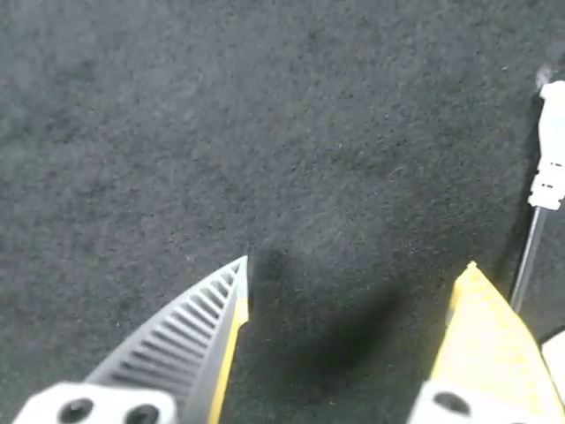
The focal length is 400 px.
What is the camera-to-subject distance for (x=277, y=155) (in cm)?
13.4

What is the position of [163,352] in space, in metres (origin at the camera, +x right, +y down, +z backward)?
(-0.024, 0.032, -0.090)

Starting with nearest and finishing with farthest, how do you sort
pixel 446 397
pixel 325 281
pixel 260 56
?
pixel 446 397 < pixel 260 56 < pixel 325 281

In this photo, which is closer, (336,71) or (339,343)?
(336,71)

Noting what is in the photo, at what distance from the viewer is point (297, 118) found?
0.433ft

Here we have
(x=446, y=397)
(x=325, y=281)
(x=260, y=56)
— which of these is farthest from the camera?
(x=325, y=281)

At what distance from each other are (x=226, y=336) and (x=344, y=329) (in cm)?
6.4

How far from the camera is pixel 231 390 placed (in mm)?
155

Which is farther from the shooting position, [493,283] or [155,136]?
[493,283]

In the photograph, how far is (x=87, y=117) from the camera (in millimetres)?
127

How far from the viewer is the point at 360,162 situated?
0.137 metres

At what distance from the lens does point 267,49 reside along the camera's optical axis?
12.6 centimetres

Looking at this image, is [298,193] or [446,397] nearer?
[446,397]

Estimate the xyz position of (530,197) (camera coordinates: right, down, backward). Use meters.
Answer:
(0.090, -0.003, -0.141)

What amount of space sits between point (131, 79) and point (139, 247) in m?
0.055

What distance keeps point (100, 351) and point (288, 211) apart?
0.278 feet

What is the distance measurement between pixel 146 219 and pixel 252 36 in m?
0.068

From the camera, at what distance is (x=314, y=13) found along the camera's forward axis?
12.5cm

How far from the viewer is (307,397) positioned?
158mm

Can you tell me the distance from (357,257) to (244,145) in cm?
5.7

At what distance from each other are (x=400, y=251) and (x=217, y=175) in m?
0.071

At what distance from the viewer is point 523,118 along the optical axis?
0.139 metres

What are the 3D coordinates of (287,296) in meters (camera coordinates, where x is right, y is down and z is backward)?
(0.005, 0.033, -0.147)
